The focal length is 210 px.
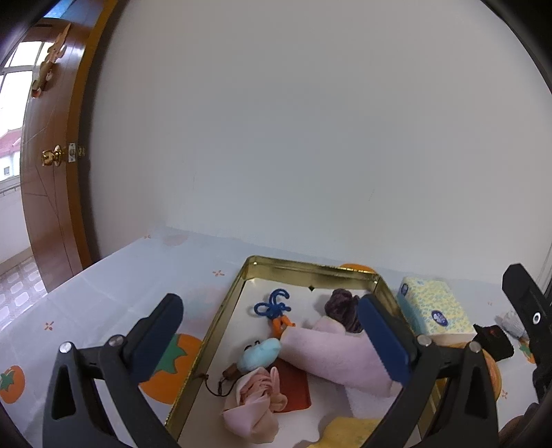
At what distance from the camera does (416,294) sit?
224 mm

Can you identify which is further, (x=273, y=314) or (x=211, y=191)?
(x=211, y=191)

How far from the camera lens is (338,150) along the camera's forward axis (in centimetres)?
35.0

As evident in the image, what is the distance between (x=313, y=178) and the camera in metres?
0.379

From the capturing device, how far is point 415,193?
1.108ft

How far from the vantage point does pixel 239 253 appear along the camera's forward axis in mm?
401

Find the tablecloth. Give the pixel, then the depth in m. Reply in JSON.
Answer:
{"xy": [103, 293], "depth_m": 0.223}

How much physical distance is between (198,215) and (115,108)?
44.0cm

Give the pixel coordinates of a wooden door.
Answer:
(51, 172)

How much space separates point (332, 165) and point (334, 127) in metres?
0.072

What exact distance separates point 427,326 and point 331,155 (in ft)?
1.037

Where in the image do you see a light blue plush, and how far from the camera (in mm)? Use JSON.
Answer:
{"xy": [260, 353], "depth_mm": 148}

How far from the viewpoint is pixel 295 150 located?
367mm

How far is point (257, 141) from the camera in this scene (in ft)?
1.233

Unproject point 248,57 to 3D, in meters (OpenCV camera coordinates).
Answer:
(-0.044, -0.358, 0.311)

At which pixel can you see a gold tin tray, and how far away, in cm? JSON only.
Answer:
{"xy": [310, 268], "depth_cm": 29.0}

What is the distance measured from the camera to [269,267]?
29.5 centimetres

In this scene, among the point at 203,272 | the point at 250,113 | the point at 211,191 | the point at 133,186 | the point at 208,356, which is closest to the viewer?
the point at 208,356

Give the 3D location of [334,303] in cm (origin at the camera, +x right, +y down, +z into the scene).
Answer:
(7.3, 7.8, 22.6)

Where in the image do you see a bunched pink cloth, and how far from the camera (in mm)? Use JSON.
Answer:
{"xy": [254, 410], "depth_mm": 100}

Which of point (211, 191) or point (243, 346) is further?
point (211, 191)

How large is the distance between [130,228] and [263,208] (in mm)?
423

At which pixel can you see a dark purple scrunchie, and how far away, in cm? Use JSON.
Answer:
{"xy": [341, 304], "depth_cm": 22.4}
